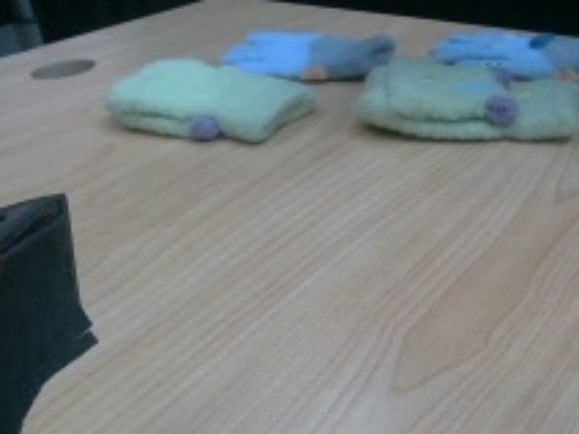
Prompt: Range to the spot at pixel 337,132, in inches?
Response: Approximately 12.9 in.

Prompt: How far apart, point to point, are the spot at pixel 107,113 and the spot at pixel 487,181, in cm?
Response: I'd say 24.0 cm.

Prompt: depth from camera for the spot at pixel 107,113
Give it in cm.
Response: Approximately 38.0 cm.

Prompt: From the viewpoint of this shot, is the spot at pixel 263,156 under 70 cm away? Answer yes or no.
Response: yes

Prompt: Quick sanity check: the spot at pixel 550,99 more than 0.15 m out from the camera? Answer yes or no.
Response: yes

